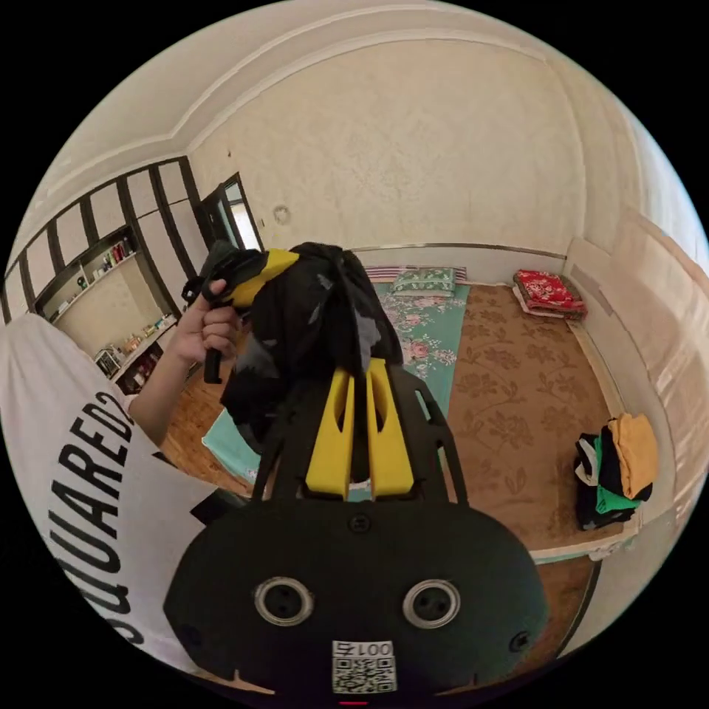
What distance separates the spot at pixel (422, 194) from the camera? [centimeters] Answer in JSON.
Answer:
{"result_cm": 126.3}
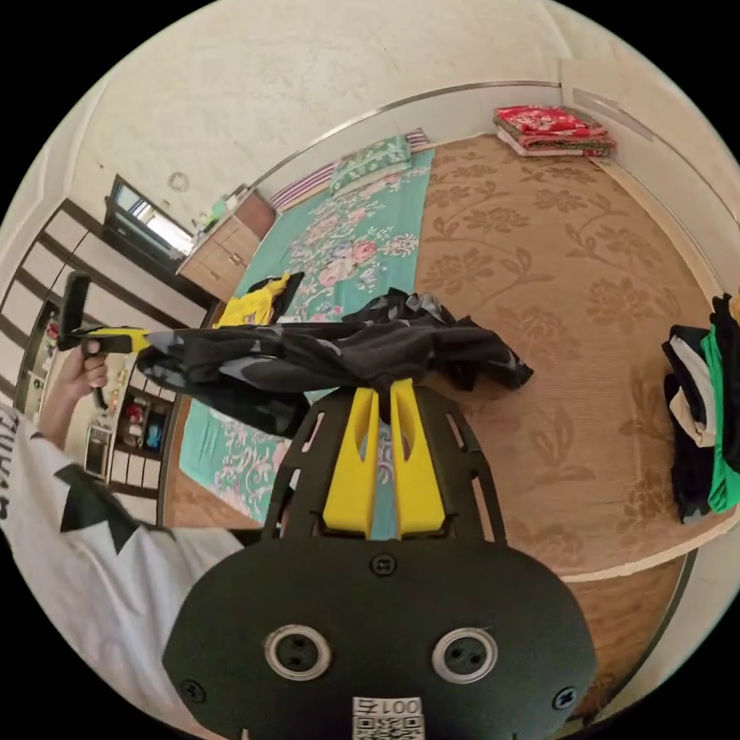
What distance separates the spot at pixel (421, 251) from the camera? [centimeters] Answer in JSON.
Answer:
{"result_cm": 63.5}
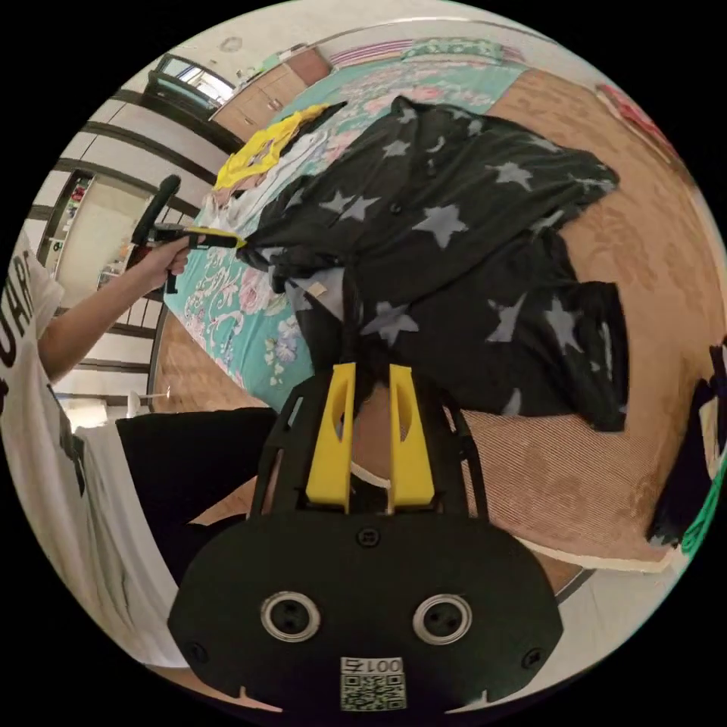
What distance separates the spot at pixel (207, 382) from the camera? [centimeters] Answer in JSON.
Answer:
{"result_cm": 130.6}
